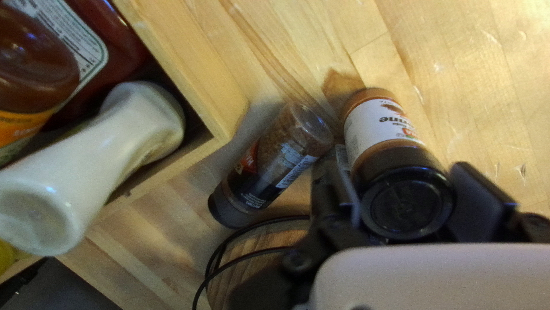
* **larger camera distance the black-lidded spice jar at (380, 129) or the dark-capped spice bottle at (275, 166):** the dark-capped spice bottle
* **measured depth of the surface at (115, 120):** 14 centimetres
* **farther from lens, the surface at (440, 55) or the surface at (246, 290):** the surface at (440, 55)
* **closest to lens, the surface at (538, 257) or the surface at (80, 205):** the surface at (538, 257)
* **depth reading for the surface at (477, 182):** 13 centimetres
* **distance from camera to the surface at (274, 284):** 10 centimetres
